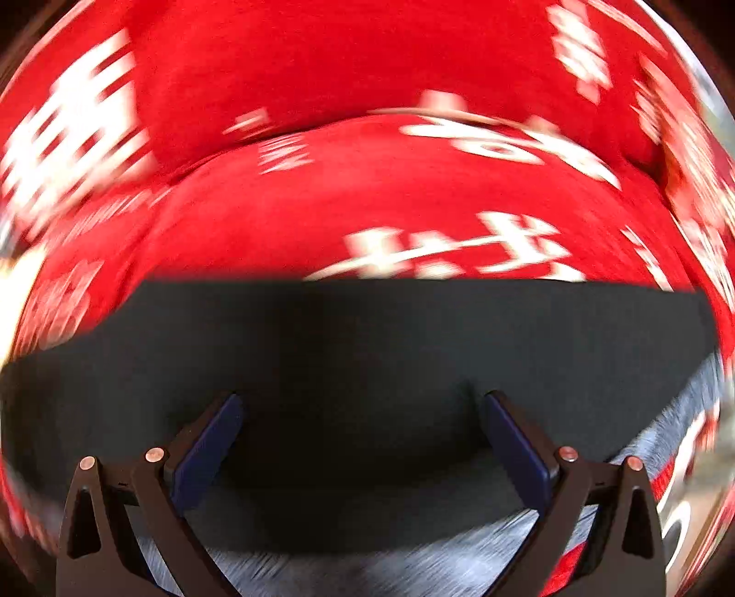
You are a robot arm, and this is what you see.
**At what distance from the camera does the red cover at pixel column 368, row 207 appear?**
20.4 cm

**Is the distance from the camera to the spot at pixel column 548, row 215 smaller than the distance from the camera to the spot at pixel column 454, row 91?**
yes

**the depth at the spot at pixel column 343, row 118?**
31.9 cm

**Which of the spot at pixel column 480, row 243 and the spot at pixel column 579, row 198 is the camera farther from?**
the spot at pixel column 579, row 198

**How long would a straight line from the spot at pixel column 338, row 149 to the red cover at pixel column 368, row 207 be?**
11.7 cm

